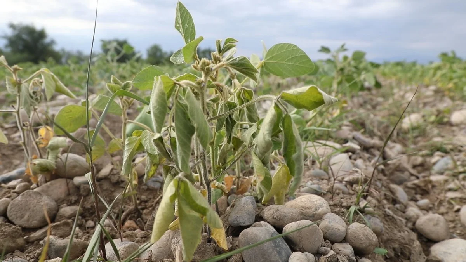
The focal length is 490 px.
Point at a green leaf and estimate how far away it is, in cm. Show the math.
Pixel: (293, 152)
Edges: (288, 113), (294, 193)
Size in pixels = sqrt((294 - 288)^2 + (193 - 113)^2) = 80 px
Actual size ≈ 8.8 cm
Distance = focal length * actual size / size in pixels = 490 * 8.8 / 80 = 53.9 cm
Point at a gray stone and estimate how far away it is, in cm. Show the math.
Pixel: (32, 210)
Edges: (6, 213), (58, 206)
Size in pixels = sqrt((58 - 6)^2 + (213 - 206)^2) = 52 px
Actual size ≈ 8.1 cm
Distance = focal length * actual size / size in pixels = 490 * 8.1 / 52 = 76.3 cm
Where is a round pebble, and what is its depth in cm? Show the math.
Pixel: (361, 238)
Edges: (348, 226), (373, 250)
Size in pixels = sqrt((373 - 348)^2 + (250 - 226)^2) = 35 px
Actual size ≈ 4.8 cm
Distance = focal length * actual size / size in pixels = 490 * 4.8 / 35 = 67.2 cm
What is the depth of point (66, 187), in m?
0.84
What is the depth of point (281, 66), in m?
0.65
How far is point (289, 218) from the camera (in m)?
0.65
